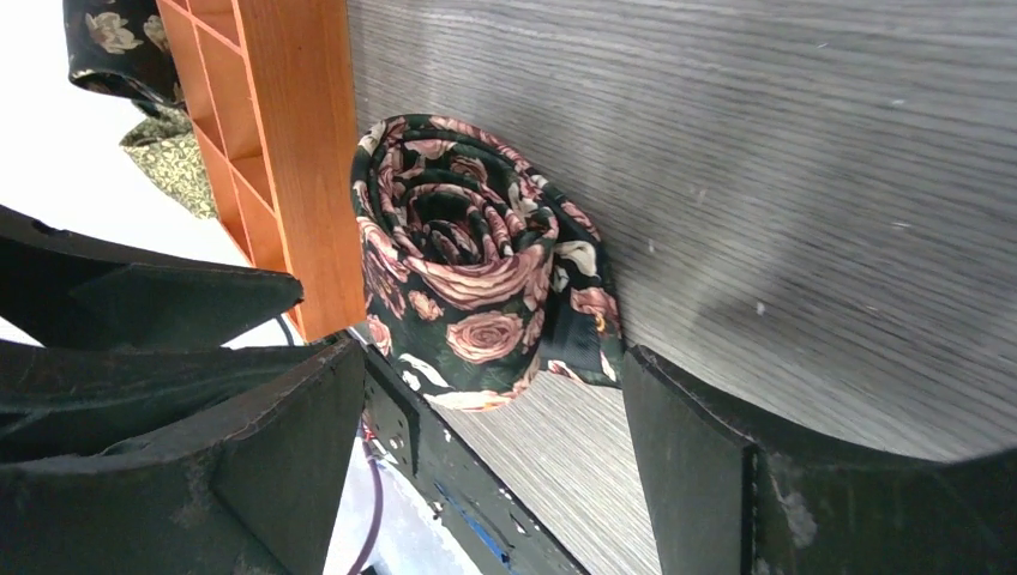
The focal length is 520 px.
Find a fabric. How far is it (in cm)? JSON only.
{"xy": [488, 284], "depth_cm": 14.6}
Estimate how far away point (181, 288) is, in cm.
17.9
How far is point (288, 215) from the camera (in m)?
0.276
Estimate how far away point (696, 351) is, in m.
0.152
